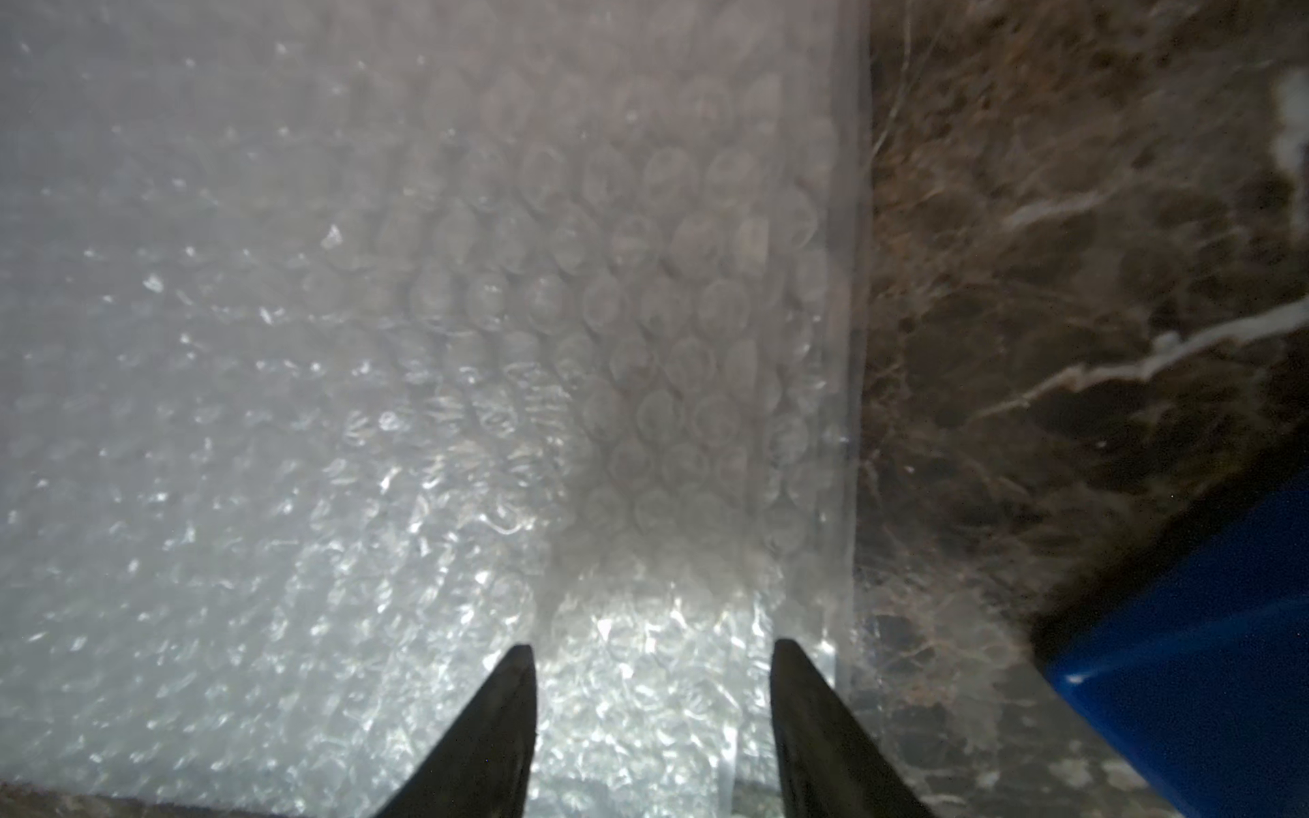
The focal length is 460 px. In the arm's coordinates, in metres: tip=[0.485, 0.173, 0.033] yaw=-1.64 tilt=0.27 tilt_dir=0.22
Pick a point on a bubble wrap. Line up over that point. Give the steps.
Bubble wrap: at (429, 268)
Going straight down, the gripper lands at: (659, 624)
Offset right in the image: about -0.046 m
Offset up in the image: about 0.075 m
Image right, in the arm's axes = (cos(yaw), sin(yaw)) = (cos(-1.64), sin(-1.64)) = (-0.069, -0.998)
Image up, in the arm's axes = (-sin(yaw), cos(yaw)) = (0.998, -0.069)
Move = offset right * image right + offset up * image up = -0.046 * (-0.069, -0.998) + 0.075 * (0.998, -0.069) = (0.078, 0.041) m
Goal = tip + move = (0.485, 0.173) + (0.078, 0.041) = (0.563, 0.214) m
Length of the move = sqrt(0.078^2 + 0.041^2) = 0.088 m
Lined up before the move (within 0.02 m)? 0.088 >= 0.02, so no
